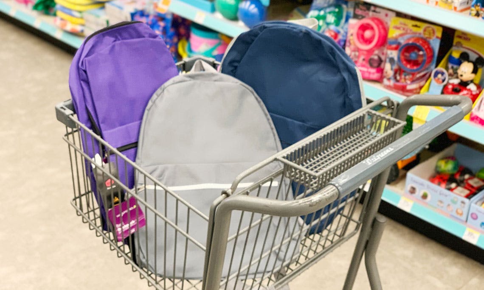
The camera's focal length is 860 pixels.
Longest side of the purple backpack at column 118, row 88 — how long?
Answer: 0.39 m
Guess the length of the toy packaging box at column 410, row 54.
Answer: 0.19 m
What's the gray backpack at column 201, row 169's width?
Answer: 0.31 m
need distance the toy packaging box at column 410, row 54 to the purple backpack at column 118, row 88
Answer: 0.87 m
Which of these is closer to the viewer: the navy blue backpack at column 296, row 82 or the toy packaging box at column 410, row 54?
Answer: The navy blue backpack
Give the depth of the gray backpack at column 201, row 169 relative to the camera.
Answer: 1.72 m
